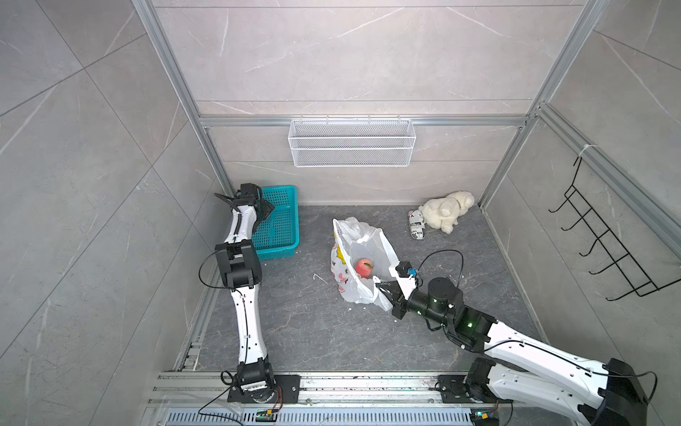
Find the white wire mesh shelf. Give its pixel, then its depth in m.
(383, 136), 0.938 m
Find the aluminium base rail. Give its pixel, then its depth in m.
(174, 399), 0.744 m
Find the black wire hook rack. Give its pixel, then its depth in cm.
(641, 284), 59.1 cm
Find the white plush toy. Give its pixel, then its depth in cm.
(441, 213), 106.0 cm
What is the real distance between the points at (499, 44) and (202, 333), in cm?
131.3
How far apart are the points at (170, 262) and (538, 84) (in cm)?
133.7
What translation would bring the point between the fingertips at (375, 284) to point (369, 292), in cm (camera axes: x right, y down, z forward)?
-1.6, 3.0, 2.8
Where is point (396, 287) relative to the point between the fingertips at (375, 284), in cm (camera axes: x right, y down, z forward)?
4.0, -1.2, -8.5
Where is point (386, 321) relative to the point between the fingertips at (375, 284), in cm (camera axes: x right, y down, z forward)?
5.4, 16.3, 16.2
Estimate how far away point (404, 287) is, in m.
0.63
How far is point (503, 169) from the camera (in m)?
1.08
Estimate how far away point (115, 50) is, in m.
0.62
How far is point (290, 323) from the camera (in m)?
0.88
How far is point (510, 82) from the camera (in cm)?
84.9
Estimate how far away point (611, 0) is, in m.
0.67
